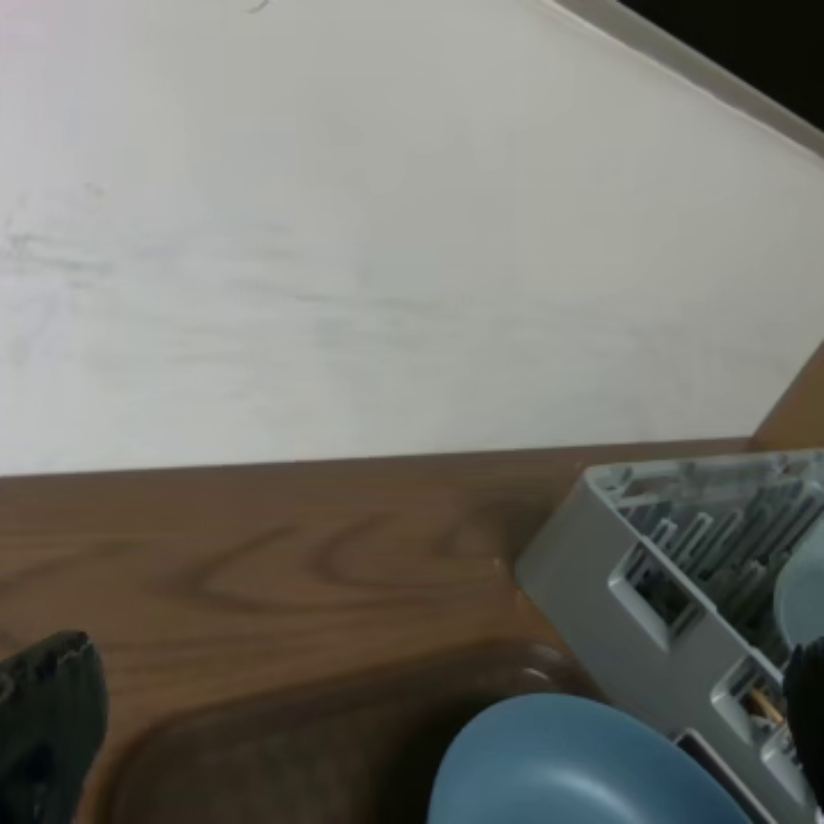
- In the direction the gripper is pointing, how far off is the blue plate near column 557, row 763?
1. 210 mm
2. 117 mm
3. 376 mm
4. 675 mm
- 1.
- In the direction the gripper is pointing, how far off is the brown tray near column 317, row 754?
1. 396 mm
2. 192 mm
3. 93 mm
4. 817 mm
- 2.
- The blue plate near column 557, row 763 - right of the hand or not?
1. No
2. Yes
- 2.
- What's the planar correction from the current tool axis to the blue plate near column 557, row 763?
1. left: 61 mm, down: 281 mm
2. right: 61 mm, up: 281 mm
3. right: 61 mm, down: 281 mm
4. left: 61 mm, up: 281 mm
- 3.
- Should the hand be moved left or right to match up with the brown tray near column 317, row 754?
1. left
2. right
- 1.
